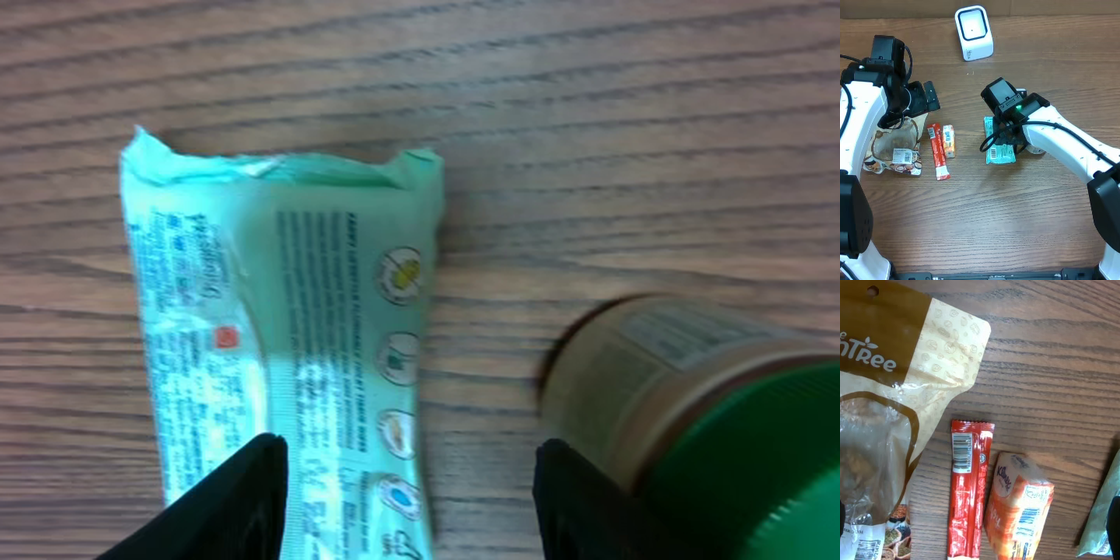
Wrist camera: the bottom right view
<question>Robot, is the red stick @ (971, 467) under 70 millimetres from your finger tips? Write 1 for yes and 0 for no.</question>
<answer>0</answer>
